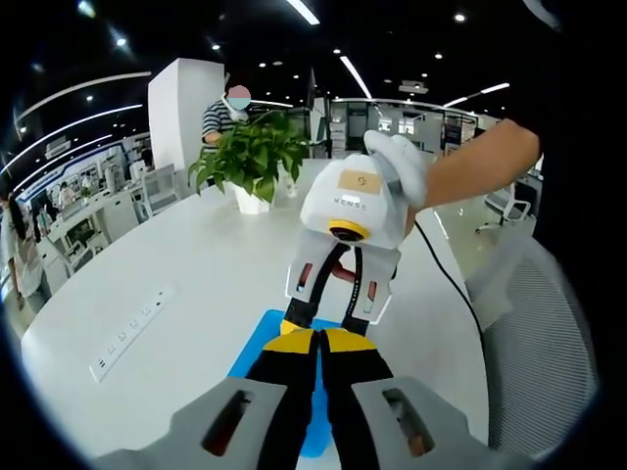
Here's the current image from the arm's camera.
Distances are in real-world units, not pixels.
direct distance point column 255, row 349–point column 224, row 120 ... 1516 millimetres
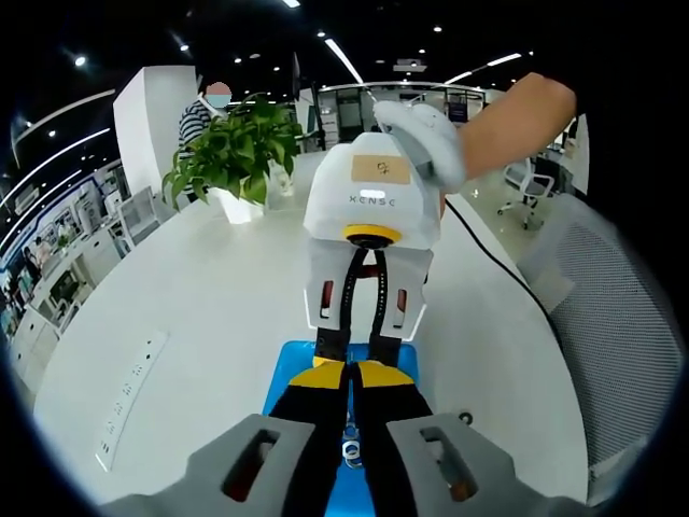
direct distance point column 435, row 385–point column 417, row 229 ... 182 millimetres
